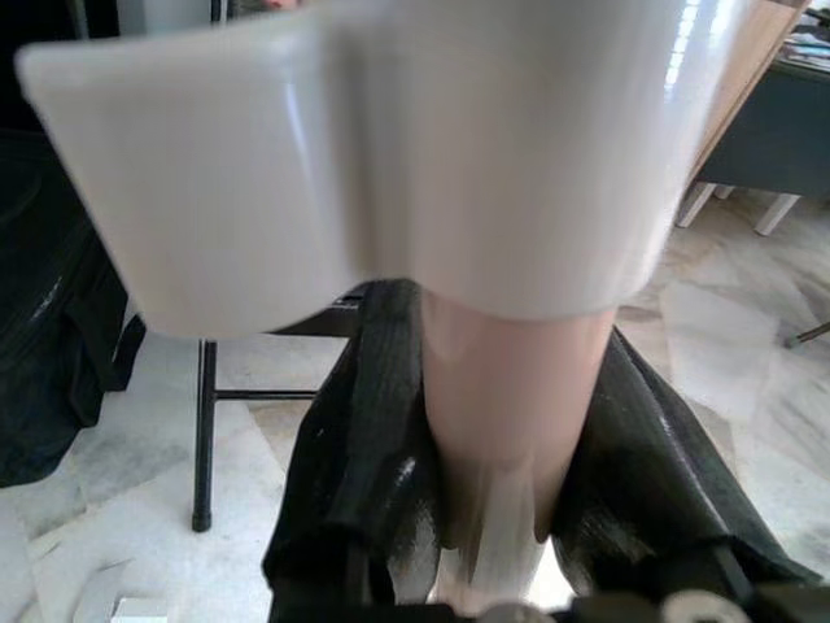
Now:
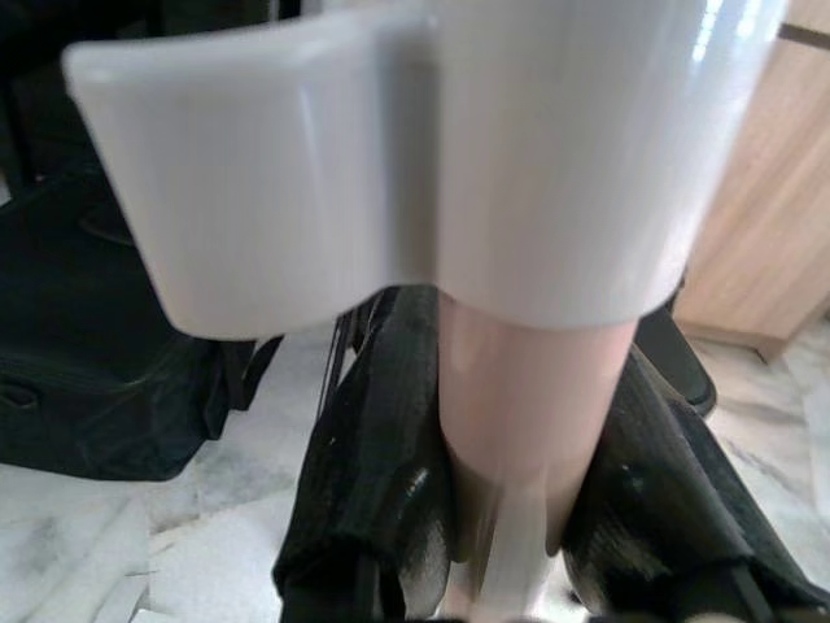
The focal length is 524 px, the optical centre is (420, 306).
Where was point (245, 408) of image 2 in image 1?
[123, 388]
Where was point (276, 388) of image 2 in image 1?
[155, 362]
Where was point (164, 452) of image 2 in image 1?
[30, 451]
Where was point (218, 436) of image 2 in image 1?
[95, 422]
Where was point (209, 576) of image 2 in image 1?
[108, 567]
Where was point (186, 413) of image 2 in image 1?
[47, 403]
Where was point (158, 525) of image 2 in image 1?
[38, 528]
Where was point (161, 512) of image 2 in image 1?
[39, 514]
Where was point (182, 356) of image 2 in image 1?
[26, 340]
